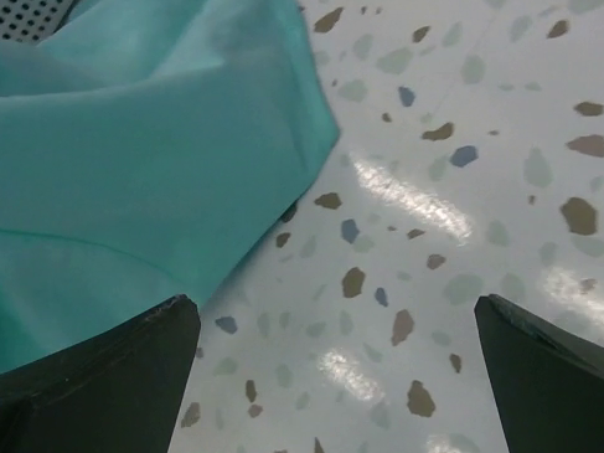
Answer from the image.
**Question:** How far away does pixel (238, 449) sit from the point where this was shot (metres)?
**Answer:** 0.306 metres

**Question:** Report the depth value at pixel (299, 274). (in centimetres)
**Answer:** 31.3 centimetres

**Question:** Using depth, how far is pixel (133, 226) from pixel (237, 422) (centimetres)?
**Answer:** 14.0 centimetres

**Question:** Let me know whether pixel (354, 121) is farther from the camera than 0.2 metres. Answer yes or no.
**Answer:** Yes

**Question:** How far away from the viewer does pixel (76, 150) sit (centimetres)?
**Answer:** 25.2 centimetres

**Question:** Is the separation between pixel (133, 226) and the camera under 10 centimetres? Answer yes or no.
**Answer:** No

